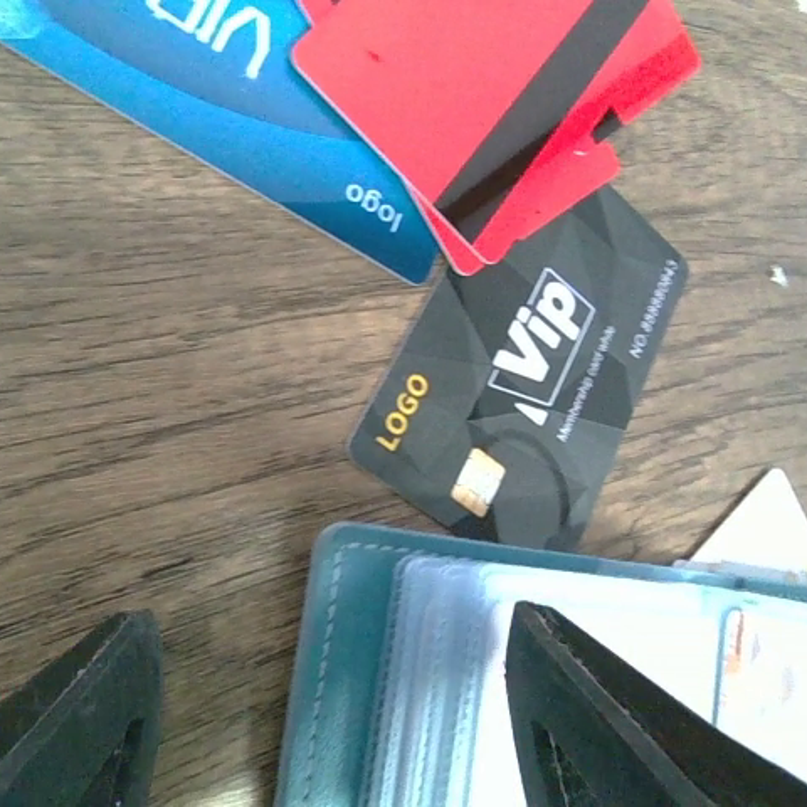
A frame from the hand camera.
### In the camera's view, which way would the black VIP card at pixel x=498, y=416 need to slide to line up with the blue card at pixel x=199, y=71: right or left?
left

### Sweeping the blue card at pixel x=199, y=71 closer to the black VIP card at pixel x=498, y=416: fingers go on which side of the blue card at pixel x=199, y=71, right or left, in the camera view?
left

